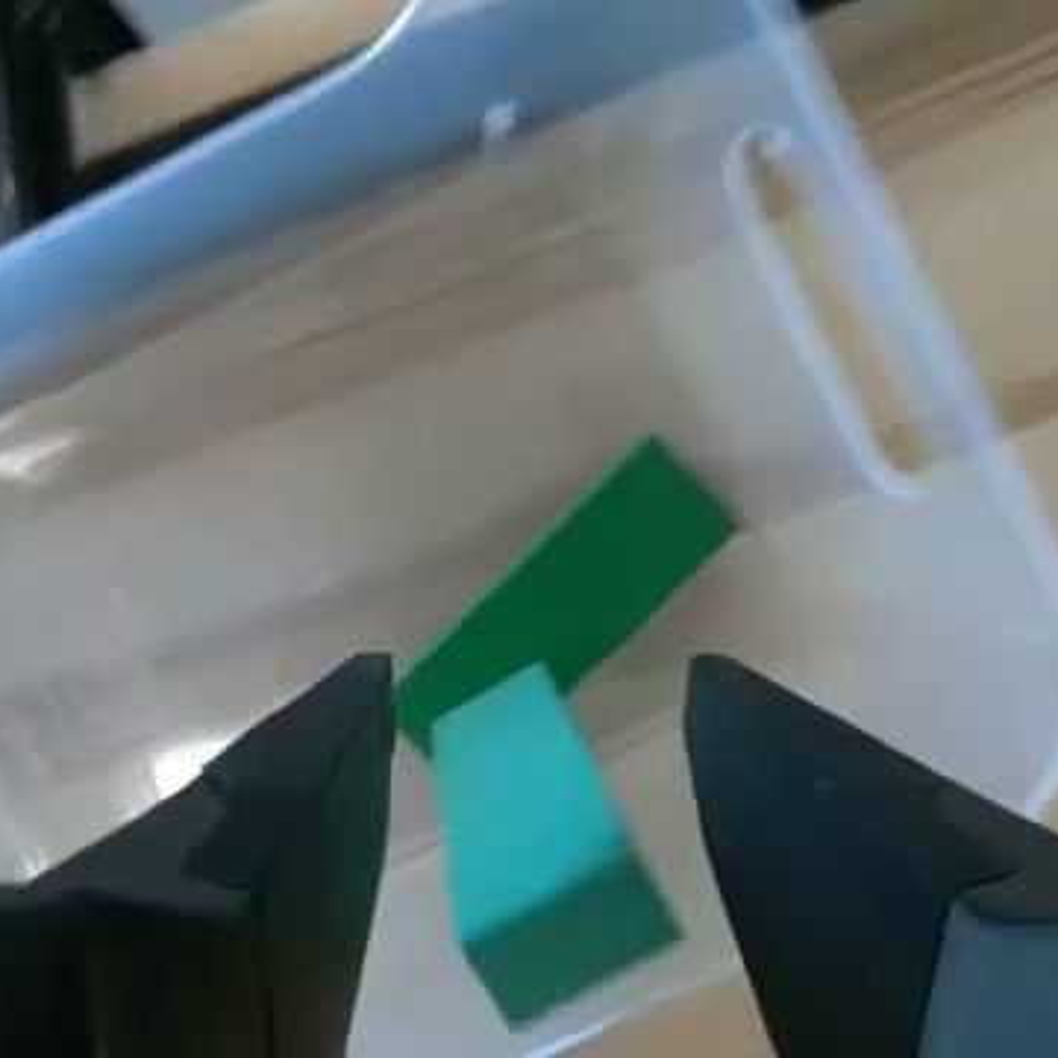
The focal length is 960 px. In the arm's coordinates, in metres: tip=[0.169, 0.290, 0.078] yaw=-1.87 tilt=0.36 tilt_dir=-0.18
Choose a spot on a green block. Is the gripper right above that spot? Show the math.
Green block: pixel (642, 533)
Spot straight below the gripper: (539, 640)
Offset right in the picture ≈ 0.020 m
Offset up in the picture ≈ 0.021 m
Picture right, in the arm's axes = (cos(yaw), sin(yaw)) = (cos(-1.87), sin(-1.87)) = (-0.295, -0.956)
Picture up, in the arm's axes = (-sin(yaw), cos(yaw)) = (0.956, -0.295)
Move = offset right · picture right + offset up · picture up = 0.020 · (-0.295, -0.956) + 0.021 · (0.956, -0.295) = (0.014, -0.025) m
Target = tip + move = (0.169, 0.290) + (0.014, -0.025) = (0.183, 0.265) m
Distance to move = √(0.014² + (-0.025)²) = 0.029 m
Lined up (within 0.02 m)? 0.029 ≥ 0.02, so no
